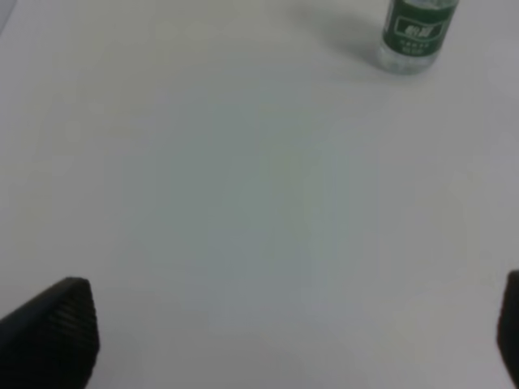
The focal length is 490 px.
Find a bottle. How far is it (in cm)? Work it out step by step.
Position in the image: (417, 23)
Edges: (385, 26), (443, 40)
Apparent size = √((443 − 385)² + (40 − 26)²) = 60 px
Physical size ≈ 5.5 cm
Depth = focal length × physical size ÷ apparent size = 490 × 5.5 ÷ 60 = 44.9 cm
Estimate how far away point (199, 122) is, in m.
0.443
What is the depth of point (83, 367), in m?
0.115
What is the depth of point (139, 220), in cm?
37.6
